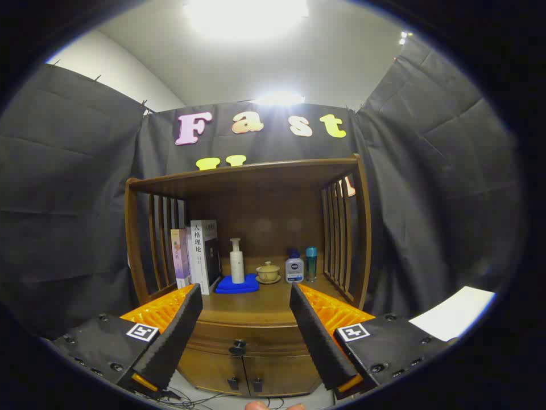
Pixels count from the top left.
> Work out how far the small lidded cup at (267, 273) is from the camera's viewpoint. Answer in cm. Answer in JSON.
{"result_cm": 58.7}
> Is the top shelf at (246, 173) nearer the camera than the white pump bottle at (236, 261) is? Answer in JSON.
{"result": true}
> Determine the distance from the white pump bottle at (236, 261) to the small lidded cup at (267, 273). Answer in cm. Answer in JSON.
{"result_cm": 11.3}
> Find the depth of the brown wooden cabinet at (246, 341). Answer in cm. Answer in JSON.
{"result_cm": 30.8}
